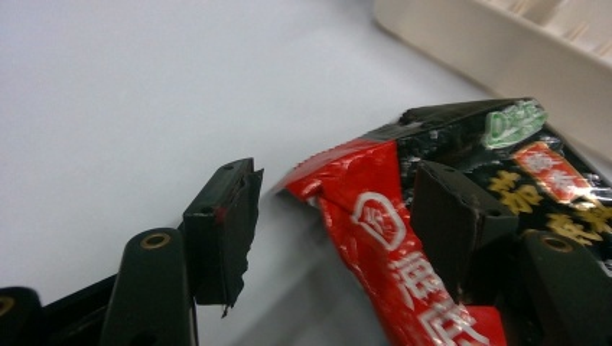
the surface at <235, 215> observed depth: 79 mm
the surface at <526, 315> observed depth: 62 mm
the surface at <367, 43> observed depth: 224 mm
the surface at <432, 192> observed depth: 89 mm
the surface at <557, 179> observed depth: 150 mm
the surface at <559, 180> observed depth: 150 mm
